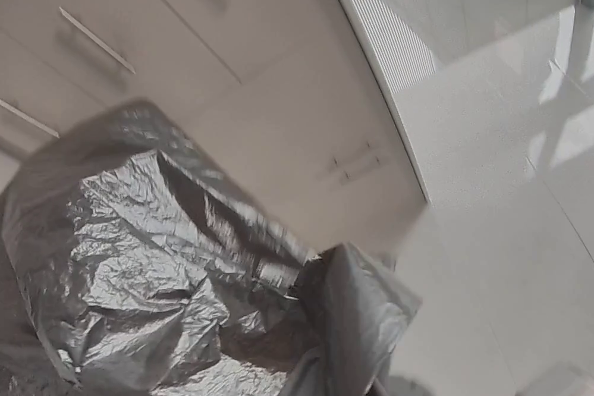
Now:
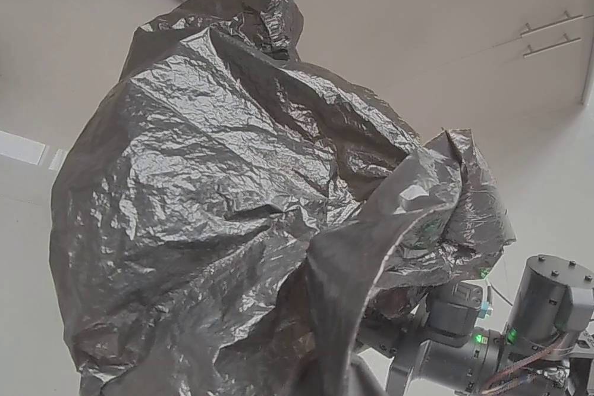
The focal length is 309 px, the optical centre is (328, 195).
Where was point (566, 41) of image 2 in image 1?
[378, 164]
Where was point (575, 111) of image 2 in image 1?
[421, 209]
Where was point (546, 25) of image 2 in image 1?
[354, 155]
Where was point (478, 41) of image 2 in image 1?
[298, 180]
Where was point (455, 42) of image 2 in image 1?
[277, 185]
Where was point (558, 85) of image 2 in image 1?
[393, 194]
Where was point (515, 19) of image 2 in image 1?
[321, 158]
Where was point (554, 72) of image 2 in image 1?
[383, 185]
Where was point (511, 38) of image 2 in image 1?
[326, 171]
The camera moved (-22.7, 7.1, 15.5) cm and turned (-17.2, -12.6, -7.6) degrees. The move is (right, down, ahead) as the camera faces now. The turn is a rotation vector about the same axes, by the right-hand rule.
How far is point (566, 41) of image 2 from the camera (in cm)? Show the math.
Match in image 1: (378, 164)
Lens distortion: too large to triangulate
Depth by eye ≈ 58.4 cm
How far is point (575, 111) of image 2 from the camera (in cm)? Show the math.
Match in image 1: (421, 209)
Lens distortion: too large to triangulate
Depth by eye ≈ 82.3 cm
